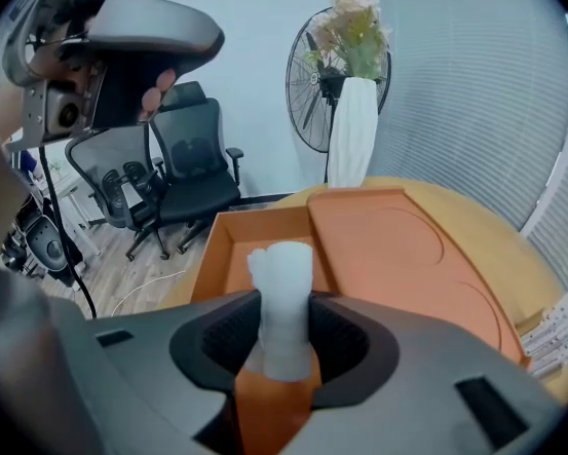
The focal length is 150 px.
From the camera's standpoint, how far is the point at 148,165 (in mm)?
799

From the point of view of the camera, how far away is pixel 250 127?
1106mm

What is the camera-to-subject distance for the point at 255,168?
1372mm

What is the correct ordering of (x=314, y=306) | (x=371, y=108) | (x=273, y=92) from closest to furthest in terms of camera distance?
(x=314, y=306), (x=371, y=108), (x=273, y=92)

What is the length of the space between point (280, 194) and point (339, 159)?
1389 mm

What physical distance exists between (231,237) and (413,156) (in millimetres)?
1025

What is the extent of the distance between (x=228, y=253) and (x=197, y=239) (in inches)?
49.76

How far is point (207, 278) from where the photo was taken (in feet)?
0.45

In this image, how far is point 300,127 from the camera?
37.33 inches

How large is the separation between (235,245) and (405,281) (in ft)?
0.64

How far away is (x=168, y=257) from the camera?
1103mm

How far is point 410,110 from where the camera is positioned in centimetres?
58.9

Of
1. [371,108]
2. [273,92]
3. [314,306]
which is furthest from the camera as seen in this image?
[273,92]

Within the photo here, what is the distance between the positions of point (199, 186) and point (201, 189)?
0.06 metres

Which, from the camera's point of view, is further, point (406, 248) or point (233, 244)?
point (233, 244)

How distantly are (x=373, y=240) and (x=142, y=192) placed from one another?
1.23 meters

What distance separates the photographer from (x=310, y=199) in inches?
6.88

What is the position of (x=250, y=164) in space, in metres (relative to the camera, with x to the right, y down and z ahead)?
(-0.313, -0.575, 1.337)

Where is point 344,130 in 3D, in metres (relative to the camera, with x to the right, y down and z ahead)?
(0.092, -0.145, 0.200)

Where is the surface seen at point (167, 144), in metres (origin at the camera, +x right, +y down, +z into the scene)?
(-0.897, -0.627, 0.925)

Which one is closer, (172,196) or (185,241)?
(172,196)

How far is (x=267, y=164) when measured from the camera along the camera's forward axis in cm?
135.9

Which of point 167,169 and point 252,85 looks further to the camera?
point 167,169
